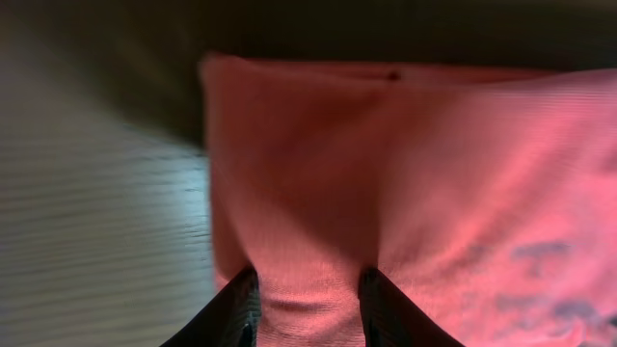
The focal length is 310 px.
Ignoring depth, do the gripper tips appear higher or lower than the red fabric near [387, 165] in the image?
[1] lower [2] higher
[1] lower
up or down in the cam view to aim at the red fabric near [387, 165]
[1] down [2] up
[2] up
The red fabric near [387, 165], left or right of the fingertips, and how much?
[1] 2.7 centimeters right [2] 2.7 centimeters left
[1] 2.7 centimeters right
